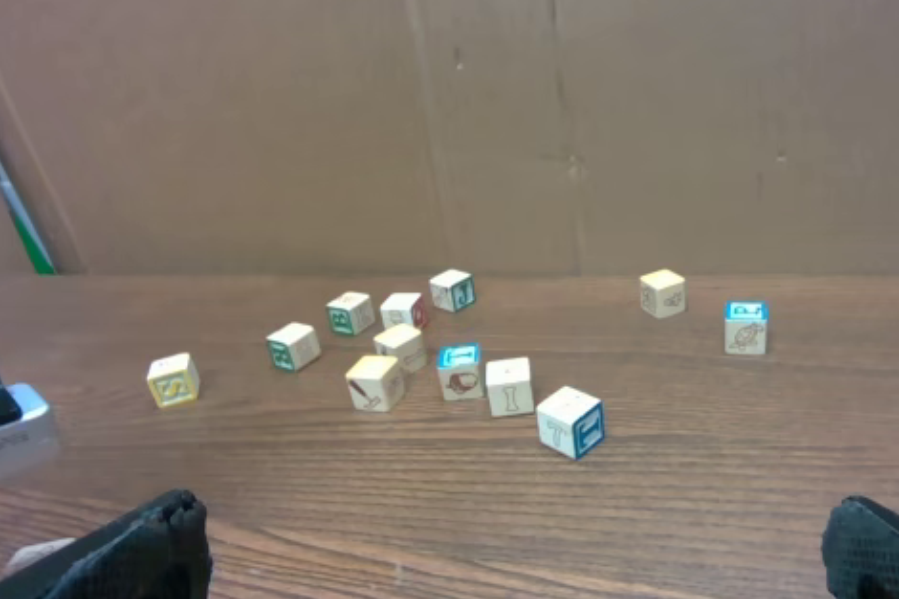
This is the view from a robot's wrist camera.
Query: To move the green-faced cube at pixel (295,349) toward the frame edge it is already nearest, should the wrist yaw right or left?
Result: right
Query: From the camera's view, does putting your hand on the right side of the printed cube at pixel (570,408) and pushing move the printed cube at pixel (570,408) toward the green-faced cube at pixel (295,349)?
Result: yes
